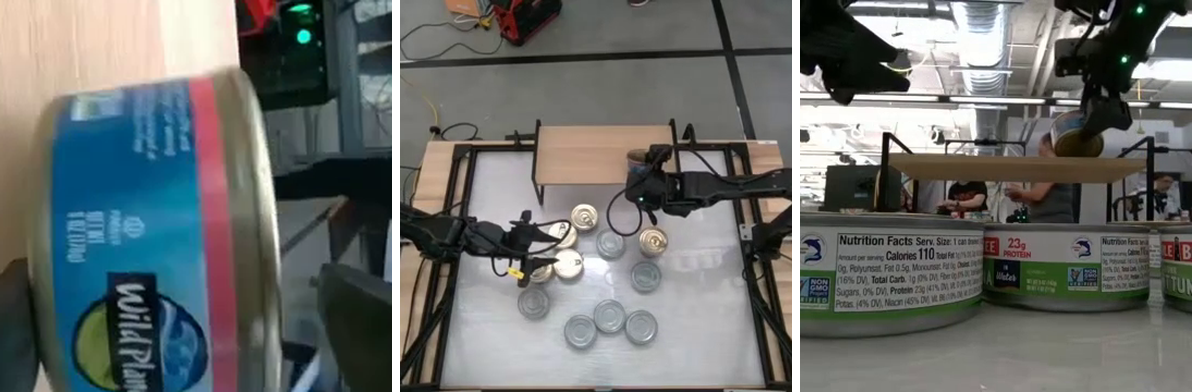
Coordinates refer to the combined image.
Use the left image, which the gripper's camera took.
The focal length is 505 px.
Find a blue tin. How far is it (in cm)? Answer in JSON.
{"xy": [155, 240], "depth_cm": 9.0}
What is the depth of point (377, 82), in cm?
248.4
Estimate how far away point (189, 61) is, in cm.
23.0
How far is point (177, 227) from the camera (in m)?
0.089
